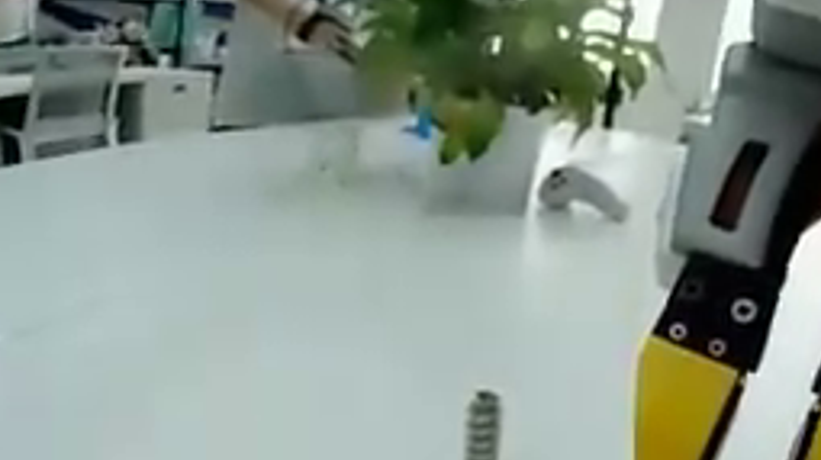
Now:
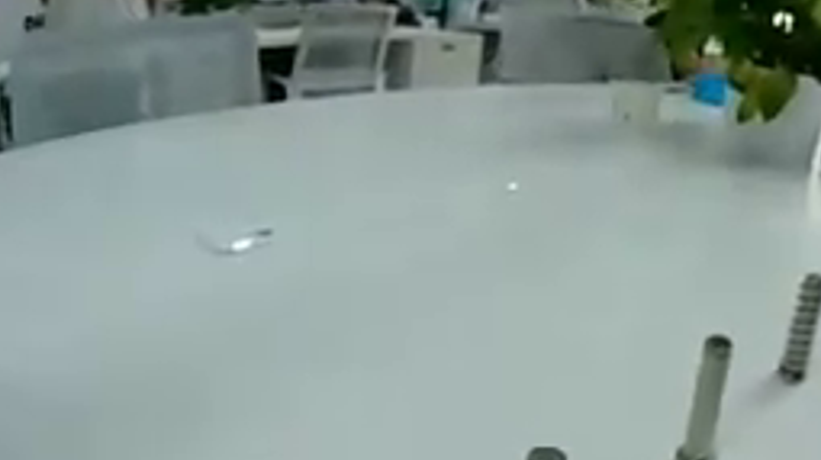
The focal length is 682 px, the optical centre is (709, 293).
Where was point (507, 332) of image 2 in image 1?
out of view
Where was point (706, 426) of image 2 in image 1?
out of view
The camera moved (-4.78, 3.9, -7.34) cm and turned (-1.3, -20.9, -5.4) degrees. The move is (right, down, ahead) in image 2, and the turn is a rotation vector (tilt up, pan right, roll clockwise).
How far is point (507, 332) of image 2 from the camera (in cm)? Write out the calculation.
Same point in image 1: out of view, so can't triangulate
Depth by eye ≈ 35.6 cm
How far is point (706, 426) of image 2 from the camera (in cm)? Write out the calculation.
Same point in image 1: out of view, so can't triangulate
Depth by eye ≈ 27.2 cm
